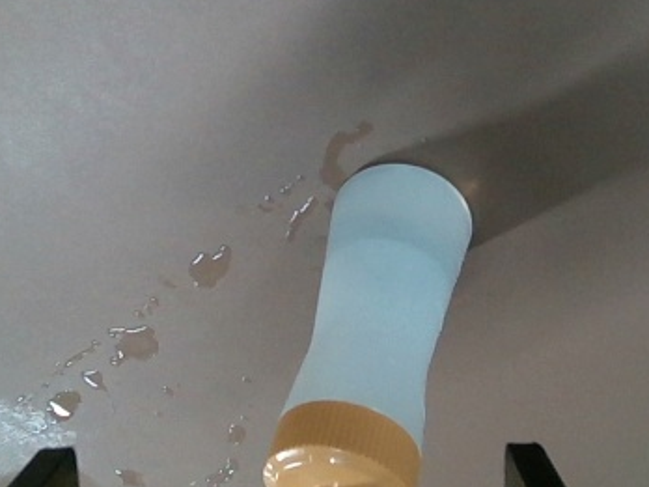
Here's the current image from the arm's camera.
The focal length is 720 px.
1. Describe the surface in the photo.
It is a smooth, plain greyish surface with wet drops and small puddles on it.
2. Tell me the along-axis distance from the gripper's tips to the spot @ (373, 329). Report lengths in mm. A rough figure will do. Return JSON.
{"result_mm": 115}
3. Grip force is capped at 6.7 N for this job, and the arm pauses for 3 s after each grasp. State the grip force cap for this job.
The grip force is capped at 6.7 N.
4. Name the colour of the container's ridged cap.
Orange-yellow.
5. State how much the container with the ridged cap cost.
I can't tell from the photo what the container cost.
6. How far left or right of the fingertips is the spot @ (373, 329), in mm? A rough figure will do. Return JSON. Use signs: + is right.
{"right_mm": 24}
